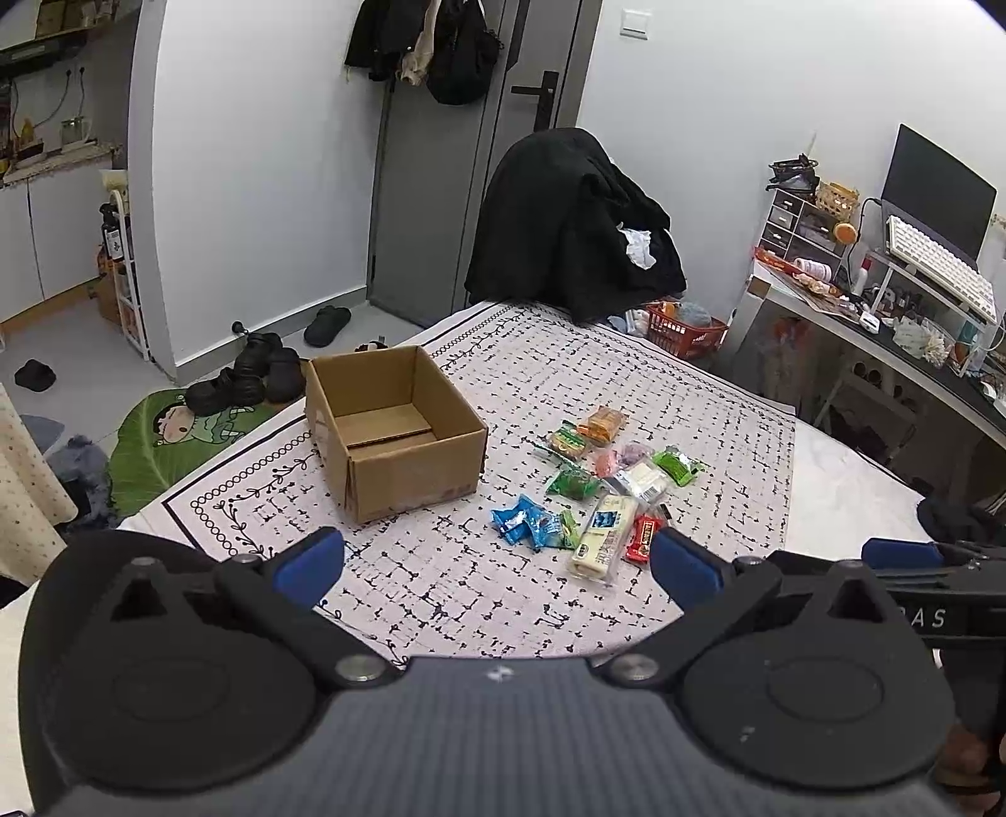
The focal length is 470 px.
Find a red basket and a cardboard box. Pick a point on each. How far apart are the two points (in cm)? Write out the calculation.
Red basket: at (686, 341), depth ≈ 89.3 cm
Cardboard box: at (420, 429), depth ≈ 61.0 cm
Difference across the image ≈ 51.5 cm
Depth difference = 89.3 - 61.0 = 28.3 cm
Straight-line distance = √(difference across the image² + depth difference²) = √(51.5² + 28.3²) = 58.8 cm
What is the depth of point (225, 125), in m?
0.985
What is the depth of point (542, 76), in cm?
114.2
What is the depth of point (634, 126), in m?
1.093
